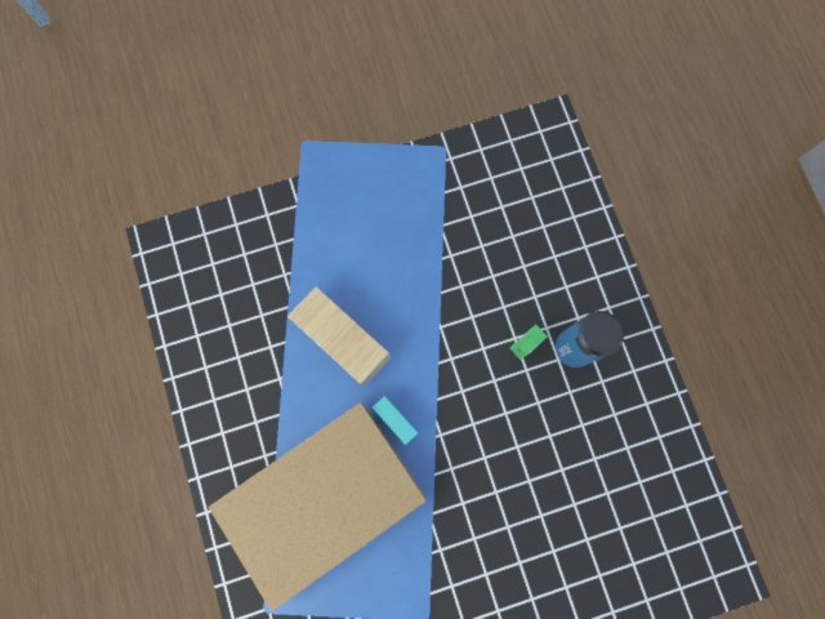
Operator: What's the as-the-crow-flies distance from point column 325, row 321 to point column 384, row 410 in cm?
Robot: 13.6 centimetres
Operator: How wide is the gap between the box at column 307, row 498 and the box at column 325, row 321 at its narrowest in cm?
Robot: 2.2 centimetres
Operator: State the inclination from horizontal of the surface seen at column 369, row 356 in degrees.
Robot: 0°
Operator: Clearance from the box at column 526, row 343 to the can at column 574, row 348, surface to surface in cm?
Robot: 2.2 centimetres
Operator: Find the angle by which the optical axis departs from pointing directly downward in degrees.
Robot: 11°
